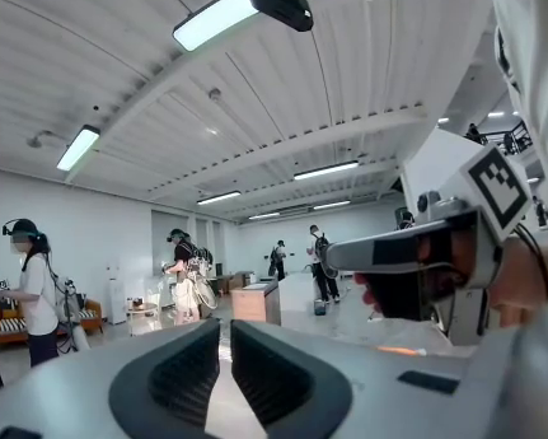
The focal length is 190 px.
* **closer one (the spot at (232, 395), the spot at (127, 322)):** The spot at (232, 395).
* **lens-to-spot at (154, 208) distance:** 4.48 m.
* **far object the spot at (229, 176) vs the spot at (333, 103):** The spot at (229, 176).
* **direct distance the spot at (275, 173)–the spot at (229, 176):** 1.07 m.
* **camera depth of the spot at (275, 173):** 4.48 m.
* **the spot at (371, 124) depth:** 2.77 m.
